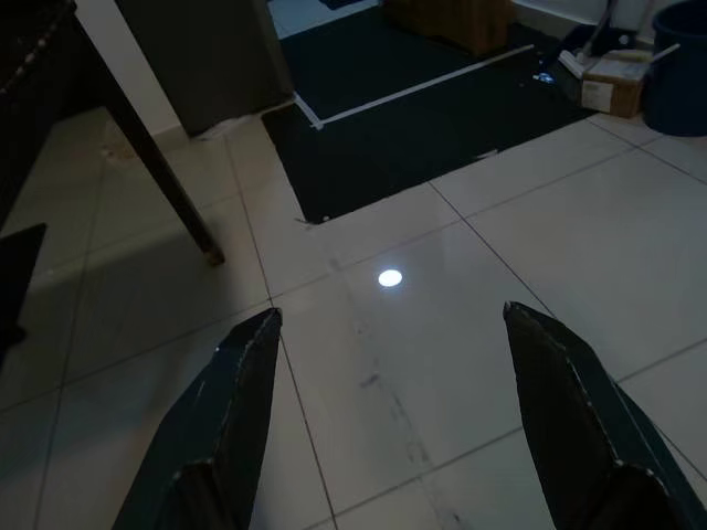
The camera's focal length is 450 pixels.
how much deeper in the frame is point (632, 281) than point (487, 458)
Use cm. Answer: Just about 15.6 cm.
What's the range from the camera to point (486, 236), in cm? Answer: Estimated at 105.2 cm.
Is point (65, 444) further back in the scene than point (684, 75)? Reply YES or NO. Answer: NO
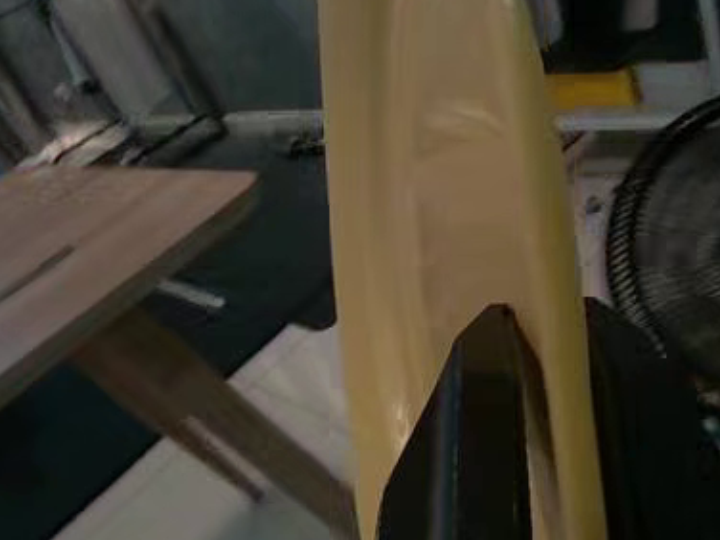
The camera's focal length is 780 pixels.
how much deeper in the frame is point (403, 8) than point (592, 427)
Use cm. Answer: Just about 7.6 cm.
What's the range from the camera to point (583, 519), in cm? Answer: Estimated at 6.8 cm.
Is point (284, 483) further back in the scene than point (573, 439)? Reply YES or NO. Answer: YES
